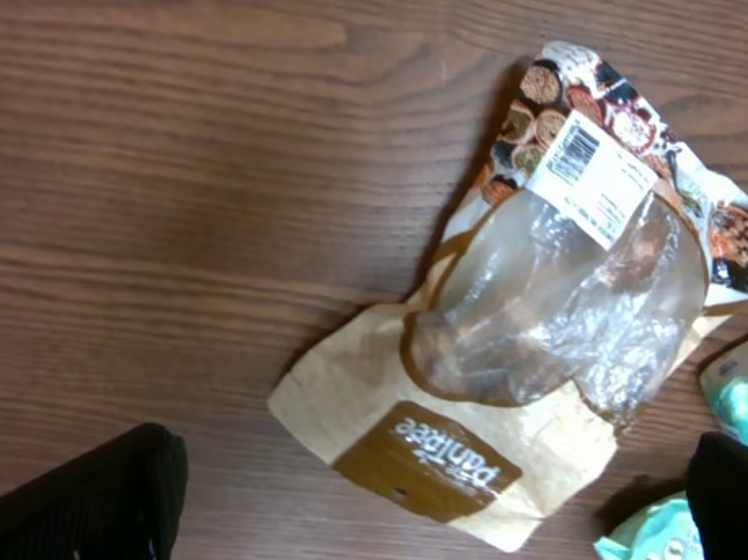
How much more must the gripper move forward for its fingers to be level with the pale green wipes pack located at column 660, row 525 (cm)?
10.9 centimeters
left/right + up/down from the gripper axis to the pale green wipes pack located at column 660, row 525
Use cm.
right: 11.5 centimeters, down: 15.9 centimeters
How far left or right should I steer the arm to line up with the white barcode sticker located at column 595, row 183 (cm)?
right: 6.8 centimeters
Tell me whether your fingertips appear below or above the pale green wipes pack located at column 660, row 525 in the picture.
above
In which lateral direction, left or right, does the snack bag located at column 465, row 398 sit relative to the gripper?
right
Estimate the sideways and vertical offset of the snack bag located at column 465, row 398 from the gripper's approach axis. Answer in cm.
right: 1.4 centimeters, down: 7.4 centimeters
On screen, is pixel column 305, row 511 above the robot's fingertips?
no
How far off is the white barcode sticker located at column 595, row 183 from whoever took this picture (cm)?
21.9 centimeters
